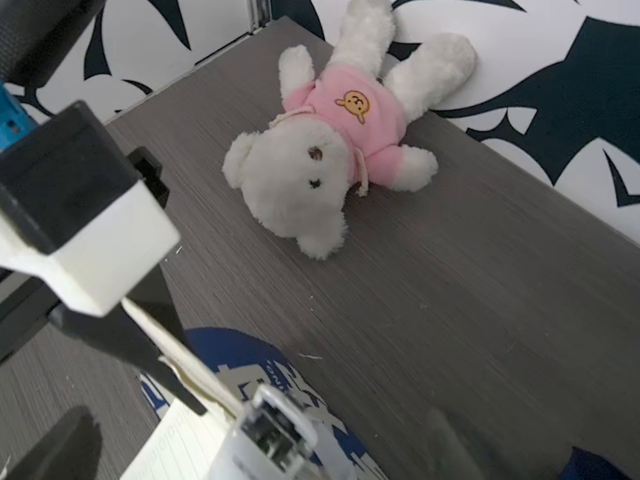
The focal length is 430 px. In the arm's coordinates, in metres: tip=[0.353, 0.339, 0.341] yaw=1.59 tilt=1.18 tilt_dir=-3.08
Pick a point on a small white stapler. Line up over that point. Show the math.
Small white stapler: at (257, 460)
Going straight down, the gripper lands at: (292, 470)
Offset right in the picture ~ -0.011 m
Offset up in the picture ~ 0.002 m
Picture right, in the arm's axes = (cos(yaw), sin(yaw)) = (cos(1.59), sin(1.59)) = (-0.019, 1.000)
Picture up, in the arm's axes = (-sin(yaw), cos(yaw)) = (-1.000, -0.019)
Move = offset right * picture right + offset up * picture up = -0.011 * (-0.019, 1.000) + 0.002 * (-1.000, -0.019) = (-0.002, -0.011) m
Target = tip + move = (0.353, 0.339) + (-0.002, -0.011) = (0.351, 0.328) m
Distance to move = sqrt((-0.002)**2 + (-0.011)**2) = 0.011 m
Lined up to begin with (within 0.02 m)? 0.011 < 0.02, so yes
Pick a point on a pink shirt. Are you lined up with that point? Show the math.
Pink shirt: at (372, 129)
Going straight down, the gripper lands at: (292, 470)
Offset right in the picture ~ 0.082 m
Offset up in the picture ~ 0.330 m
Picture right, in the arm's axes = (cos(yaw), sin(yaw)) = (cos(1.59), sin(1.59)) = (-0.019, 1.000)
Picture up, in the arm's axes = (-sin(yaw), cos(yaw)) = (-1.000, -0.019)
Move = offset right * picture right + offset up * picture up = 0.082 * (-0.019, 1.000) + 0.330 * (-1.000, -0.019) = (-0.332, 0.076) m
Target = tip + move = (0.353, 0.339) + (-0.332, 0.076) = (0.021, 0.415) m
Distance to move = sqrt((-0.332)**2 + 0.076**2) = 0.341 m
Lined up (within 0.02 m)? 0.341 >= 0.02, so no
